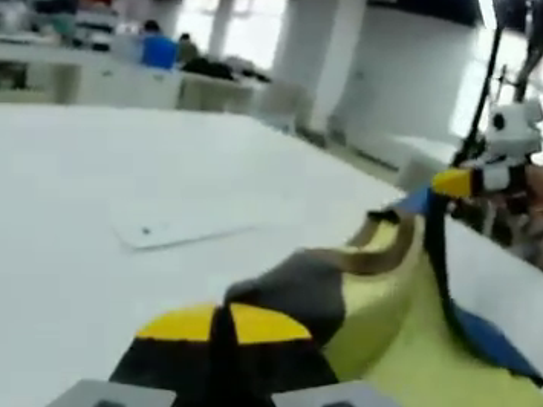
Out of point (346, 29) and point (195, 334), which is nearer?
point (195, 334)

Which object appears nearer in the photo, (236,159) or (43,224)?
(43,224)

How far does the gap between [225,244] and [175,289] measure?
106mm

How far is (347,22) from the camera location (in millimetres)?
3868

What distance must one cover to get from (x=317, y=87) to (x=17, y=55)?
339.8cm

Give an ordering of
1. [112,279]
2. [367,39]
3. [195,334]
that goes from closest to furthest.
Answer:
[195,334] < [112,279] < [367,39]

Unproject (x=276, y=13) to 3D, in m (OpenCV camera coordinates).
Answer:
(0.170, -3.072, 4.657)

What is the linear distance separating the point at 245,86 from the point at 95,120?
2.16 metres

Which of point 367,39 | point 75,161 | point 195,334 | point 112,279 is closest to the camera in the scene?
point 195,334

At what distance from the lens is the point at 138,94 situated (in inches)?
77.95

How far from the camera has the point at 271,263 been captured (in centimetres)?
36.2

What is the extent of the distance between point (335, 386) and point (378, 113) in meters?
4.87

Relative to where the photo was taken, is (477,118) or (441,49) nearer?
(477,118)

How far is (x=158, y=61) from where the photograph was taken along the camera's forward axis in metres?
2.23

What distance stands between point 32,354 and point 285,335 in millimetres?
182

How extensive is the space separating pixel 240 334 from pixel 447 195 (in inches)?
12.34

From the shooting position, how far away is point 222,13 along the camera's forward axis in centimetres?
524.4

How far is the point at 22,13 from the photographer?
3.35 metres

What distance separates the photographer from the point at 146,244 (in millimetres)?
317

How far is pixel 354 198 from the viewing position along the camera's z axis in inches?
25.84

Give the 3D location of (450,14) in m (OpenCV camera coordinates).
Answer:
(2.757, -2.588, 3.628)

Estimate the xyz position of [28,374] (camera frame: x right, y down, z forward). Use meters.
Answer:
(-0.146, 0.116, 0.142)

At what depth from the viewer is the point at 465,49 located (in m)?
3.61
